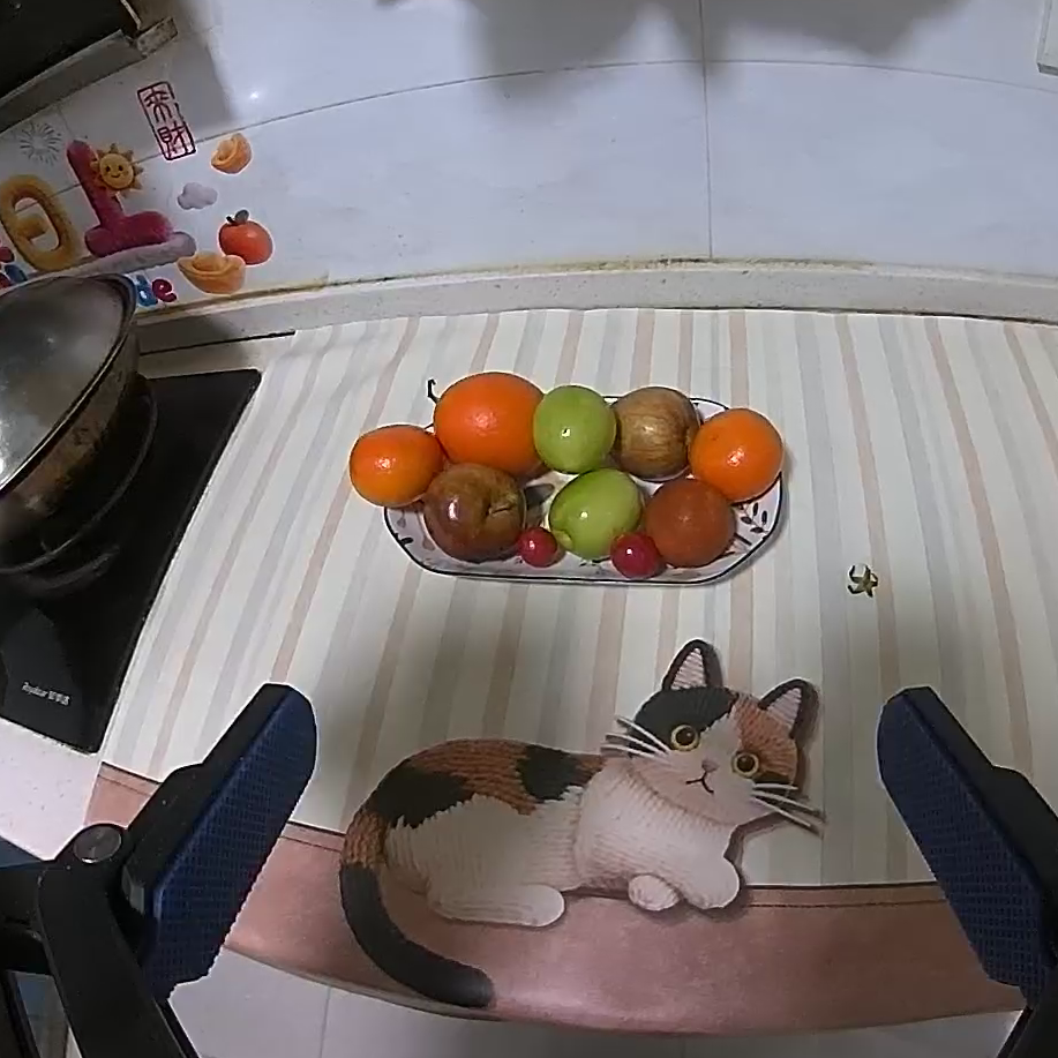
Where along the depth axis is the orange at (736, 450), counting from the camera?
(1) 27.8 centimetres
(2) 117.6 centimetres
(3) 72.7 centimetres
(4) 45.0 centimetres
(4)
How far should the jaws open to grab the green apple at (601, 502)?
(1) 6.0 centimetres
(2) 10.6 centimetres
(1)
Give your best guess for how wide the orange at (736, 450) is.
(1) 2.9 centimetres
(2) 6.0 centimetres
(2)
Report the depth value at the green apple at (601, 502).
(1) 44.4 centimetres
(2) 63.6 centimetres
(1)
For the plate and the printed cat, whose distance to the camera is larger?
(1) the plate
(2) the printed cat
(1)
